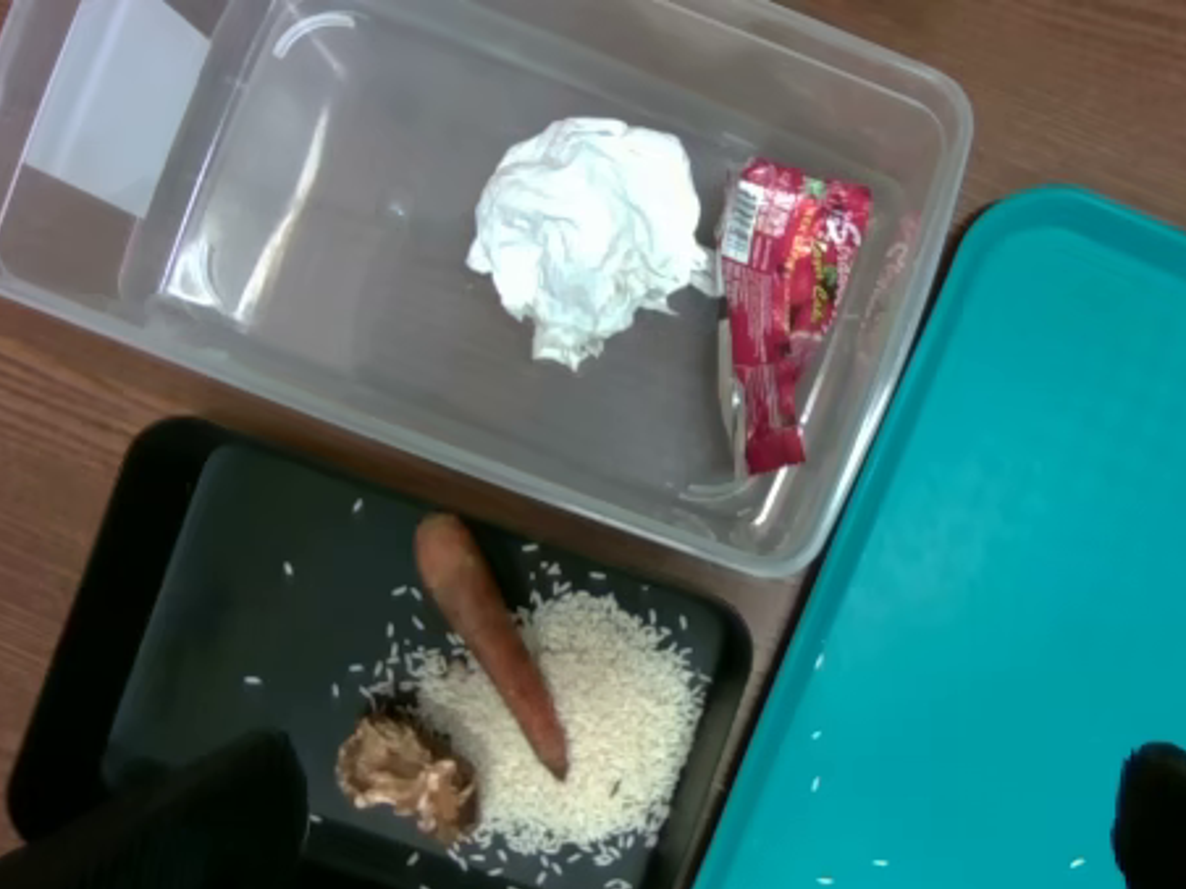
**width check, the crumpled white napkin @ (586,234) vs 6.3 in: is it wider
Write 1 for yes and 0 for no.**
0

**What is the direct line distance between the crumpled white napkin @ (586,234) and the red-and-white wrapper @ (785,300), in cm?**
It's about 9.2 cm.

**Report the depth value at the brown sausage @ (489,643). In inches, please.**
It's roughly 14.3 in from the lens.

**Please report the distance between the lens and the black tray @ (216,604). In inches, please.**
Depth: 15.0 in.

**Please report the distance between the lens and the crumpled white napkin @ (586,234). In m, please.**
0.334 m or so.

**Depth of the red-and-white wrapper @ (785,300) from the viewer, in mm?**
About 373 mm.

